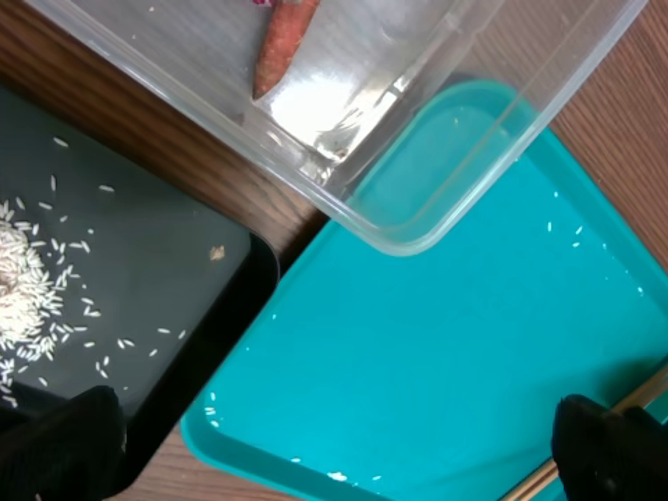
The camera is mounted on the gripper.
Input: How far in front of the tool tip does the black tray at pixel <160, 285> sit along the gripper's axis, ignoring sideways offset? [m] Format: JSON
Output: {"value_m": 0.149}
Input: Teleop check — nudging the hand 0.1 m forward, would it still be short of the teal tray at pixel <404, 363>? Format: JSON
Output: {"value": true}
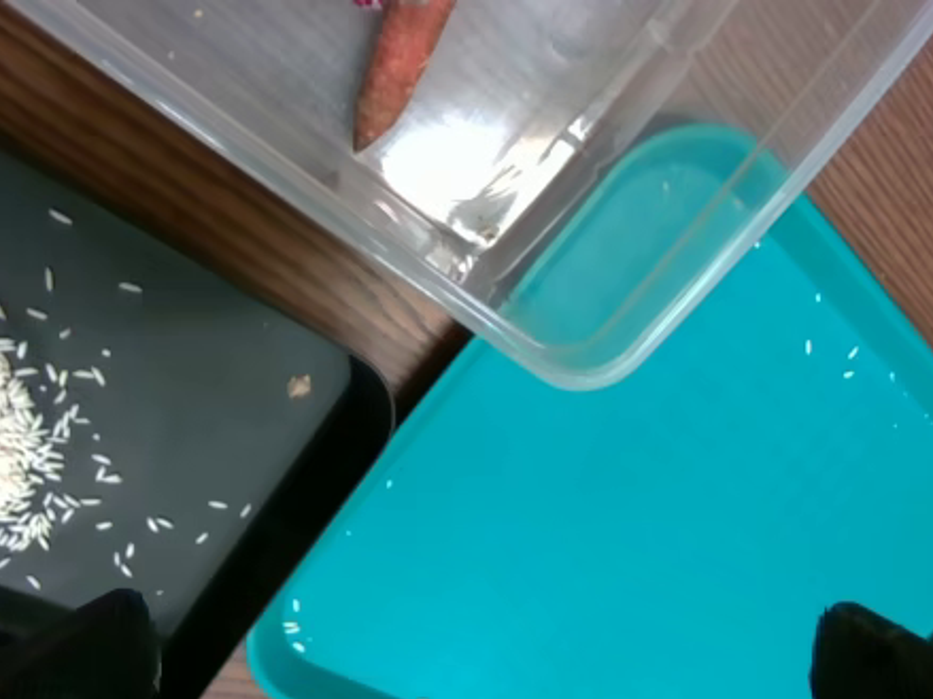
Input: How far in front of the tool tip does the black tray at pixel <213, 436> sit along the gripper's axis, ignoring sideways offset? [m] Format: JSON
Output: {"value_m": 0.149}
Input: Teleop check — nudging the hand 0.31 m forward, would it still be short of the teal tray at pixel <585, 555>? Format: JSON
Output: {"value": false}
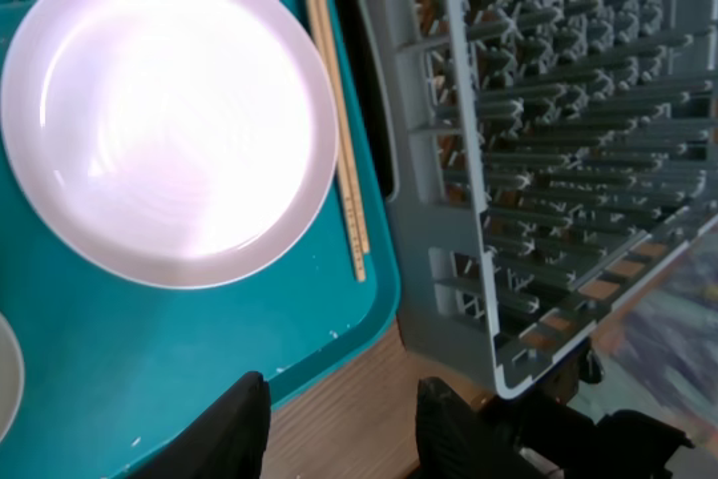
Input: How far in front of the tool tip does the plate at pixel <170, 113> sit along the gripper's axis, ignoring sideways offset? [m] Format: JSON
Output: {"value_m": 0.191}
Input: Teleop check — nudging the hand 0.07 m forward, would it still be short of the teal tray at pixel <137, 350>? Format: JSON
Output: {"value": true}
